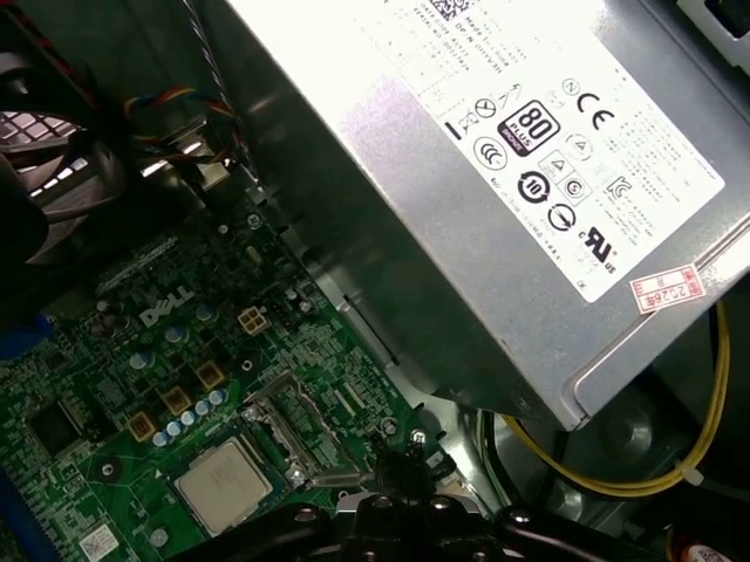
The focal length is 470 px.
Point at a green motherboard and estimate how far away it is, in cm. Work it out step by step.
Position in the image: (204, 362)
Edges: (32, 510), (337, 311)
Size in pixels = sqrt((337 - 32)^2 + (510 - 311)^2) = 364 px
True size: about 16.0 cm
Distance = focal length * true size / size in pixels = 470 * 16.0 / 364 = 20.7 cm
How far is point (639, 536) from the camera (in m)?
0.217
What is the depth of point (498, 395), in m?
0.113
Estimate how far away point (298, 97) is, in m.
0.097
